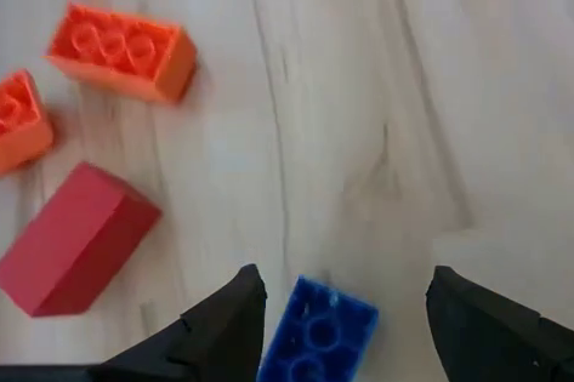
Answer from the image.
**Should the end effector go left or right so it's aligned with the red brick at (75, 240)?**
The answer is left.

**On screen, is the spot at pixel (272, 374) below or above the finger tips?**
The spot at pixel (272, 374) appears below the finger tips in the picture.

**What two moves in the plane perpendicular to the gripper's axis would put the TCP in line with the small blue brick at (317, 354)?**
Move 0.3 inches left and 1.5 inches down.

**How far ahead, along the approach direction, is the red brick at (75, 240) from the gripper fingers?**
It's 1.9 inches.

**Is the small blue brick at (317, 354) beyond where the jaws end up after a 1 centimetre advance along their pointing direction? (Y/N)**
Y

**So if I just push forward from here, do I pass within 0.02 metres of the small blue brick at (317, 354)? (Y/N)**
N

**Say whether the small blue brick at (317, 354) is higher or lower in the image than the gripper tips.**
The small blue brick at (317, 354) is lower in the image.

